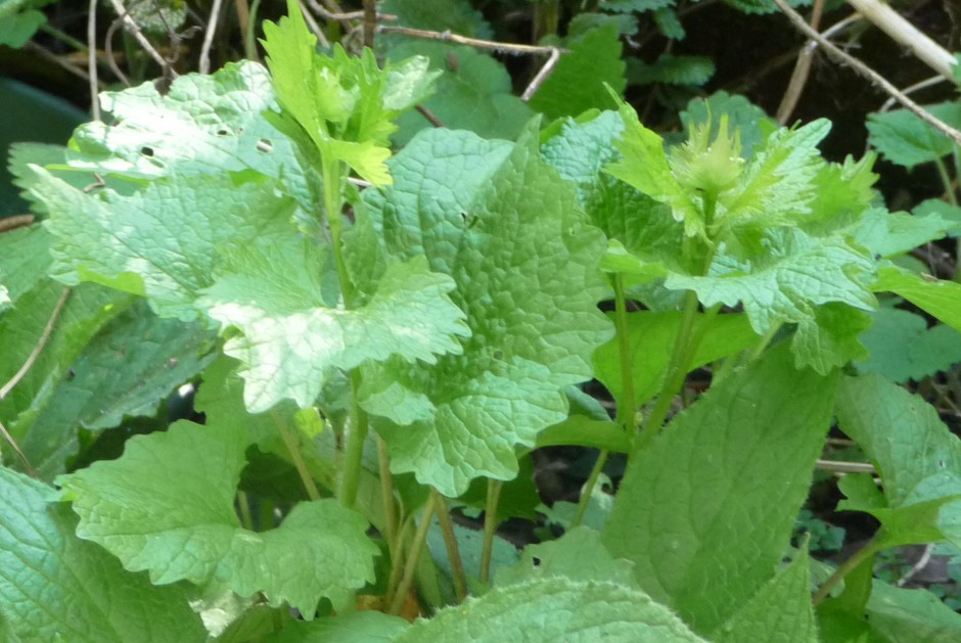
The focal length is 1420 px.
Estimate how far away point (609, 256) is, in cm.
37.5
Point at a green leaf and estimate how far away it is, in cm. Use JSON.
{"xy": [497, 295], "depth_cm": 38.3}
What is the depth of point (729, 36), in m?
0.709
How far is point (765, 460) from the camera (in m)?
0.390
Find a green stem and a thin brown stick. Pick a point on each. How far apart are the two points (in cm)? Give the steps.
Green stem: pixel (671, 374), depth ≈ 41.7 cm
Thin brown stick: pixel (467, 41), depth ≈ 51.3 cm
Offset in the image plane ≈ 13.1 cm
Depth offset = 51.3 − 41.7 = 9.6 cm
Total distance = √(offset in the image plane² + depth offset²) = √(13.1² + 9.6²) = 16.2 cm
